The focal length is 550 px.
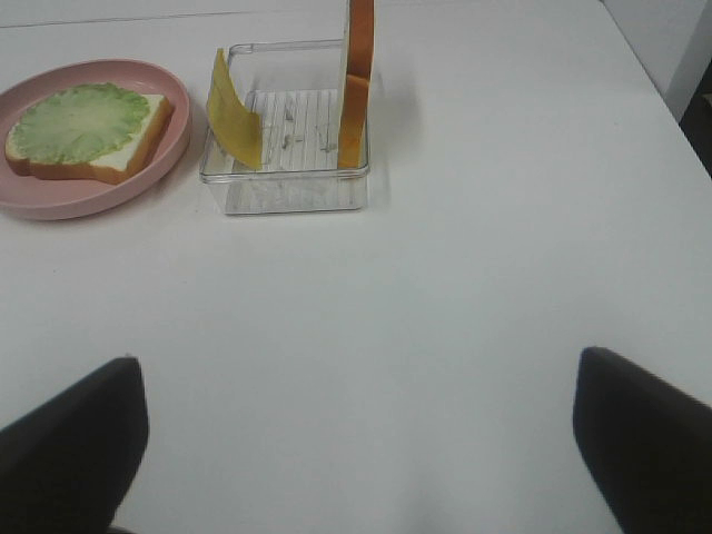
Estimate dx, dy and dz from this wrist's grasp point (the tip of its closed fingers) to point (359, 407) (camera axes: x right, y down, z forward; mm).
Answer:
(2, 69, 230)

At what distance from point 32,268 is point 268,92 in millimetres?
272

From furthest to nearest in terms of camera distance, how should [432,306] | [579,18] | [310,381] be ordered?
[579,18] → [432,306] → [310,381]

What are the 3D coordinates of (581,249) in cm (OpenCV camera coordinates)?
(16.9, 0.1, 41.9)

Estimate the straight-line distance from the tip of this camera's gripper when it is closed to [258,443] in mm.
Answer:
244

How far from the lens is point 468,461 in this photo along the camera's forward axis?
1.069ft

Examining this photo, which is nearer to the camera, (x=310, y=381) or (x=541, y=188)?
(x=310, y=381)

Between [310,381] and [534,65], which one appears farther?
[534,65]

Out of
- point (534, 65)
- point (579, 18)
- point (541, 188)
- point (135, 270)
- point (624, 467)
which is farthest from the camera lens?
point (579, 18)

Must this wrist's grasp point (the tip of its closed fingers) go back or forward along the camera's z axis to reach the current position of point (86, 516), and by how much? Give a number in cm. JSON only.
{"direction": "back", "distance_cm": 2.5}

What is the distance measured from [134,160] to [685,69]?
0.488 m

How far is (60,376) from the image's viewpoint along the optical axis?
1.240 ft

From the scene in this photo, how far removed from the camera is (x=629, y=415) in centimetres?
10.0

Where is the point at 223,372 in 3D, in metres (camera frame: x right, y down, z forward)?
(-0.089, 0.083, 0.373)

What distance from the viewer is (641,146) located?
486 millimetres

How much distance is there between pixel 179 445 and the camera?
1.124 ft

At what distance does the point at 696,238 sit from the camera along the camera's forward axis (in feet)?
1.375

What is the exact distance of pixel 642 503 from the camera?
9.8 centimetres

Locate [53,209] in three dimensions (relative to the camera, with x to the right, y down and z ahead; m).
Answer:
(-0.240, -0.030, 0.446)

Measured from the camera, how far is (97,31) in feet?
2.206

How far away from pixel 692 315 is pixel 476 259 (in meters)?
0.146

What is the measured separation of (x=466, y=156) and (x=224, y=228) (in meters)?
0.219

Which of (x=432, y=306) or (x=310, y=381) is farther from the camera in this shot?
(x=432, y=306)

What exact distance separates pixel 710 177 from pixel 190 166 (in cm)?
44.2

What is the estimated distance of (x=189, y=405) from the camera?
14.14 inches

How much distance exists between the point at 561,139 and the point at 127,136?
386mm

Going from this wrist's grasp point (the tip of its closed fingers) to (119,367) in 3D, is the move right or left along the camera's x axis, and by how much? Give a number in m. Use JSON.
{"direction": "left", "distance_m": 0.046}
